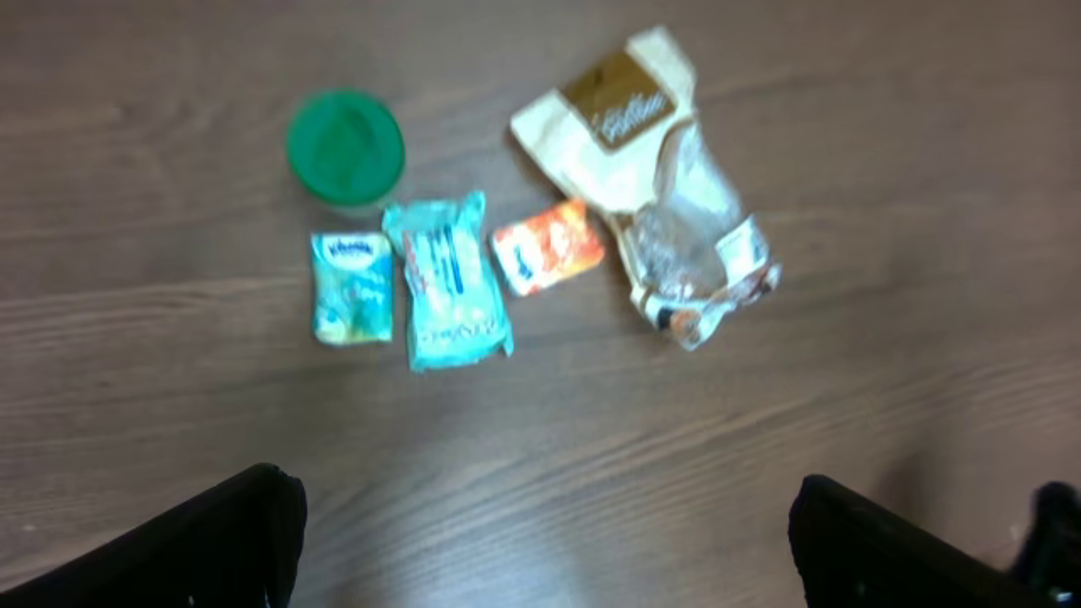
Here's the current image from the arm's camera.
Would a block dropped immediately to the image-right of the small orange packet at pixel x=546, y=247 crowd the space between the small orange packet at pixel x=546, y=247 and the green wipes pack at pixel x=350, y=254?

no

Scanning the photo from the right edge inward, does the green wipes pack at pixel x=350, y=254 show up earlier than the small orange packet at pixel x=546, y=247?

no

